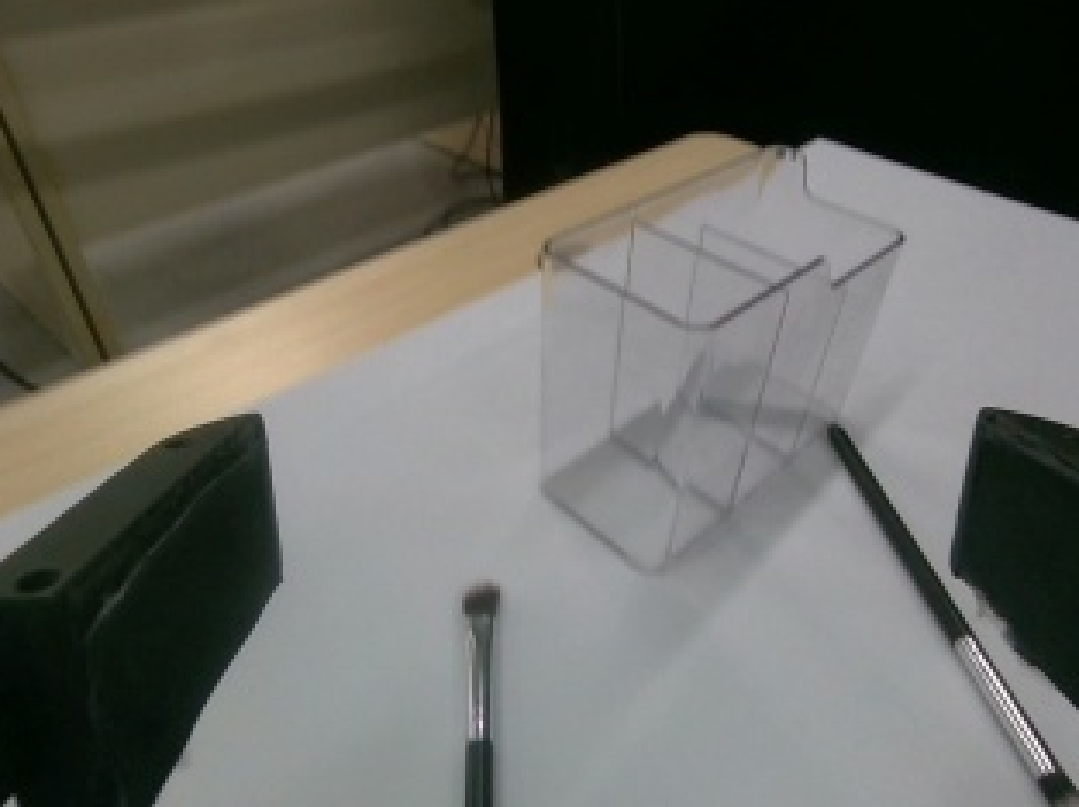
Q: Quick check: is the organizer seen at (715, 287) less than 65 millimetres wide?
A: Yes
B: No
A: B
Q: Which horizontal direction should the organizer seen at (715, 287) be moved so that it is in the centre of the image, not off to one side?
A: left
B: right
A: A
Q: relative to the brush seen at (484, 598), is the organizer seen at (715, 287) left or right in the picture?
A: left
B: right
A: B
